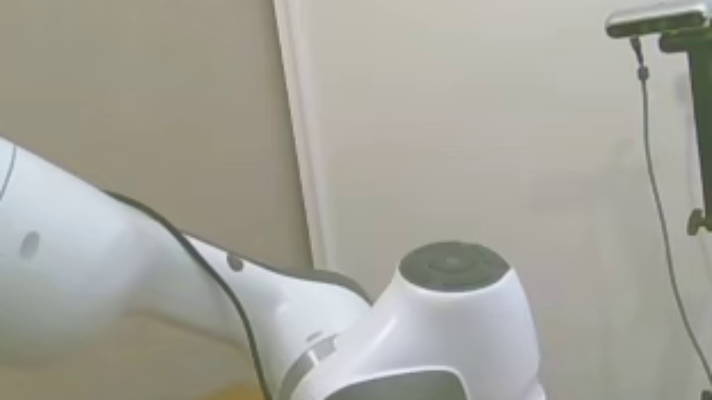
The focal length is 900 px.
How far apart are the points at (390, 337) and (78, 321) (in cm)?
18.8
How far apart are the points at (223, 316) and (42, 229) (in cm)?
19.8
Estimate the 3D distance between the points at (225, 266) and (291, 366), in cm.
8.1
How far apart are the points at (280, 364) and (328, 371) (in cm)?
5.5
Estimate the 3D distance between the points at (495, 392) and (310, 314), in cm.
13.7
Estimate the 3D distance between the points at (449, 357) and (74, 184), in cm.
24.2
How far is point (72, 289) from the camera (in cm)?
43.9
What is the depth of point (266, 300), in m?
0.62
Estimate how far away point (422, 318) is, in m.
0.55
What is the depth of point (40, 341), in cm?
44.4
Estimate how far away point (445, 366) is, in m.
0.56
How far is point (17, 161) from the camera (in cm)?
45.2
